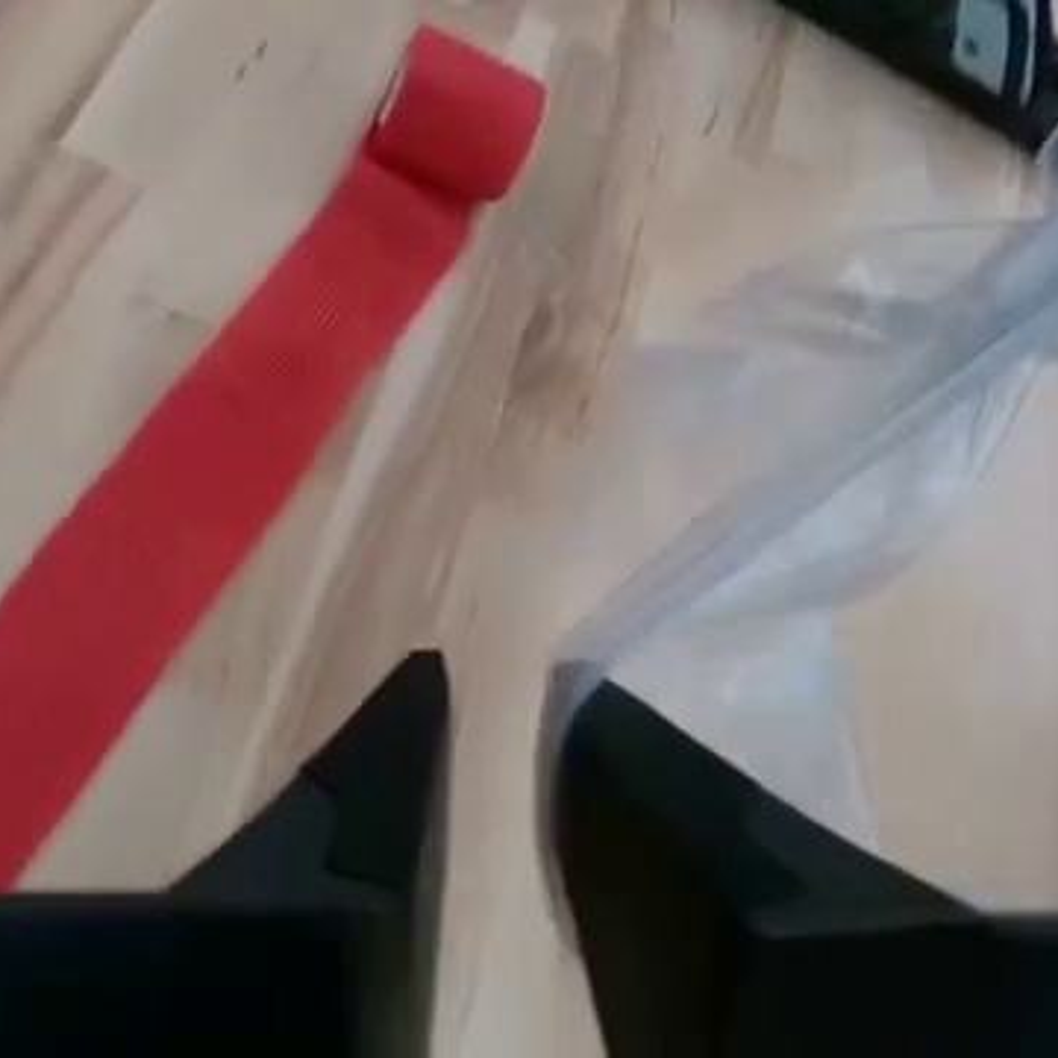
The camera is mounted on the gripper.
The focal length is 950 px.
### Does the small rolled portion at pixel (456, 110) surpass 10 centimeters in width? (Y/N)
N.

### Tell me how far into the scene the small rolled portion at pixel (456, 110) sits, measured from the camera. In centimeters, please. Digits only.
32.6

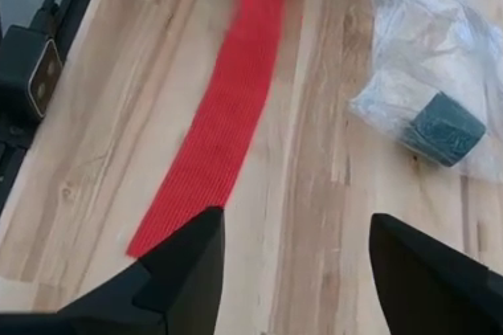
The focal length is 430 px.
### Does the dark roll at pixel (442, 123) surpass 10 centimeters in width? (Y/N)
N.

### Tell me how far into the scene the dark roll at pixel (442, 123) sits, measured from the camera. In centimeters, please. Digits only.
36.1

